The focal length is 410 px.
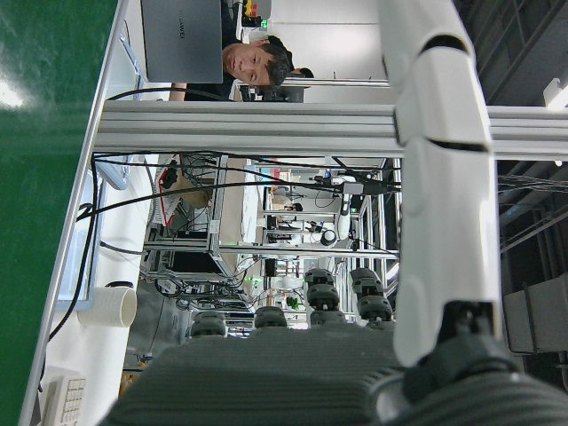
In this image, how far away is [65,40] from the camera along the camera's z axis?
30.5cm

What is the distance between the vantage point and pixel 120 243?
1049 millimetres

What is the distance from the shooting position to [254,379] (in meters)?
0.075

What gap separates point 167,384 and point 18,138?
24.6cm

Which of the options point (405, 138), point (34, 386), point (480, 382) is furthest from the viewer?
point (34, 386)

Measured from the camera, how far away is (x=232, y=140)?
1.623 feet

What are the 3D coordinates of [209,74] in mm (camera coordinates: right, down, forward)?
(-221, -409, 1192)

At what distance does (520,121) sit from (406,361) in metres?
0.510

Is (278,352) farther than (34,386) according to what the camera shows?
No

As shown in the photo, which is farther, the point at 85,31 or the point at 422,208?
the point at 85,31

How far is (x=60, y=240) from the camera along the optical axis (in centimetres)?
30.9

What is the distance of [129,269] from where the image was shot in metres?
1.112

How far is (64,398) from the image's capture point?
78.1cm

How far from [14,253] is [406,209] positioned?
0.861ft

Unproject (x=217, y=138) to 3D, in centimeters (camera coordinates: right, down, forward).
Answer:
(-8.1, -9.3, 49.5)

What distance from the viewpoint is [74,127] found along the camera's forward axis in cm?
32.4

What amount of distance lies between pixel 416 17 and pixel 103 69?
1.166ft

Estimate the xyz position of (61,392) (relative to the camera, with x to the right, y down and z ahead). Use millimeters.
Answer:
(-424, 335, 777)

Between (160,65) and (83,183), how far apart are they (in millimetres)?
977

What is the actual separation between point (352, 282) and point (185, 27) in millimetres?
1129

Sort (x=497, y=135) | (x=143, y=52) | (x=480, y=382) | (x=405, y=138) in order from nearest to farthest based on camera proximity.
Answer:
(x=480, y=382) < (x=405, y=138) < (x=497, y=135) < (x=143, y=52)

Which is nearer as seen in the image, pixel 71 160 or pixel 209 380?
pixel 209 380

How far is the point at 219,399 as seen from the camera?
0.231ft
